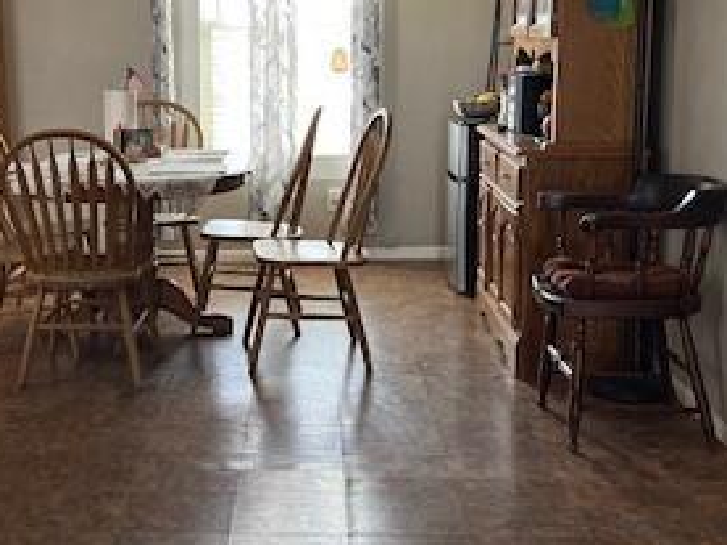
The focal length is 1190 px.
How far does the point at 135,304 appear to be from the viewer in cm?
459

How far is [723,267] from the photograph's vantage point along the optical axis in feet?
11.8

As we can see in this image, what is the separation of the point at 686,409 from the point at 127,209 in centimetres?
186

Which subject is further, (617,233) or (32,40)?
(32,40)

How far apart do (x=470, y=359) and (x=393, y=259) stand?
1.94 m

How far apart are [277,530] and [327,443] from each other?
0.65m

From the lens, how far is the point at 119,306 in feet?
13.8

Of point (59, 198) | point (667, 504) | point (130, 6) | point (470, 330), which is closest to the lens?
point (667, 504)

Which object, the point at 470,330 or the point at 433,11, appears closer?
the point at 470,330

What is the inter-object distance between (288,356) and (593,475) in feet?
4.79

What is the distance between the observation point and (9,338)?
4.65 m

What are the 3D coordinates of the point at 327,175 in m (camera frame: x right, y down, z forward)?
(-0.19, -0.52, 6.33)

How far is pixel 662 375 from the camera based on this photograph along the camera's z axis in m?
3.91

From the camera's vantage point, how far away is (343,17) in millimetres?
6155

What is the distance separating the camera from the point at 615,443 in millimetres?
3548

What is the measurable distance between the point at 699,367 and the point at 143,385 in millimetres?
1768

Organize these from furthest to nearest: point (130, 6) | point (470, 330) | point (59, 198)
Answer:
point (130, 6) > point (470, 330) > point (59, 198)

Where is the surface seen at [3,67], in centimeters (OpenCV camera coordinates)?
(-190, -109, 611)

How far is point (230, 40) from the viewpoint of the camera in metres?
6.21

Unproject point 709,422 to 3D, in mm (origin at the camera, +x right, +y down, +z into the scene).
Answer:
(964, 423, 3549)

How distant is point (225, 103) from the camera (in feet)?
20.5

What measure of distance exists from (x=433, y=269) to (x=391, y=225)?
380mm

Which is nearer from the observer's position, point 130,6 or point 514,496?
point 514,496
